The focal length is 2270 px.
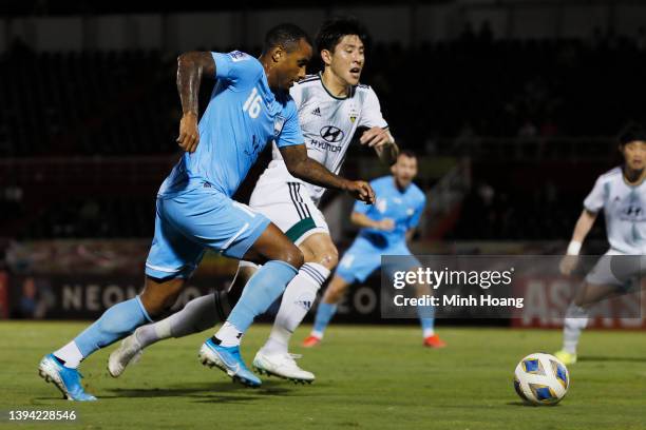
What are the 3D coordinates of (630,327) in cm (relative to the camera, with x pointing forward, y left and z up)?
(3684, -499, -182)

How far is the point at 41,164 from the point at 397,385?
101 feet

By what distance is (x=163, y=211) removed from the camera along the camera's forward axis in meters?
13.6

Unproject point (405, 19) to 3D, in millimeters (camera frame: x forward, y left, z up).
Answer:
(58062, -2116, 5001)

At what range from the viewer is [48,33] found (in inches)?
2454

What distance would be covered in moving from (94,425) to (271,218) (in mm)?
5382

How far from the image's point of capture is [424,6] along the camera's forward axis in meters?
57.6

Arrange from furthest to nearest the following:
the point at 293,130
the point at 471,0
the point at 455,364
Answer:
the point at 471,0 > the point at 455,364 > the point at 293,130

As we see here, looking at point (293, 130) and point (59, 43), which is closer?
point (293, 130)

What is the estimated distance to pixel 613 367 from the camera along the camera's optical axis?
20641 millimetres

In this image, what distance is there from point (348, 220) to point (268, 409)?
29.3 metres

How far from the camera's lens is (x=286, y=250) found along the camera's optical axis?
1368cm

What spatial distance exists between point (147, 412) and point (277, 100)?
2524mm

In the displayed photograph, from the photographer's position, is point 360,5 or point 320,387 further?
point 360,5

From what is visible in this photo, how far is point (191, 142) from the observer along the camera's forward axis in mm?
12133

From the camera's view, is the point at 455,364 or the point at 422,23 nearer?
the point at 455,364

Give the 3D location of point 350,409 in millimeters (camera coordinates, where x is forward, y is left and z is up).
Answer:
(13273, -163, -1137)

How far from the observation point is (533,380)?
14070 millimetres

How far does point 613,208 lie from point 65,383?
1012 centimetres

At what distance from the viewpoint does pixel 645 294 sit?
37500 millimetres

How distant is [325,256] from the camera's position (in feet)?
53.8

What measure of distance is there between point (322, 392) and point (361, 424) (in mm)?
3656

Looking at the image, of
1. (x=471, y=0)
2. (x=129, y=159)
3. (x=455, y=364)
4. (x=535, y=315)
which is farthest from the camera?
(x=471, y=0)
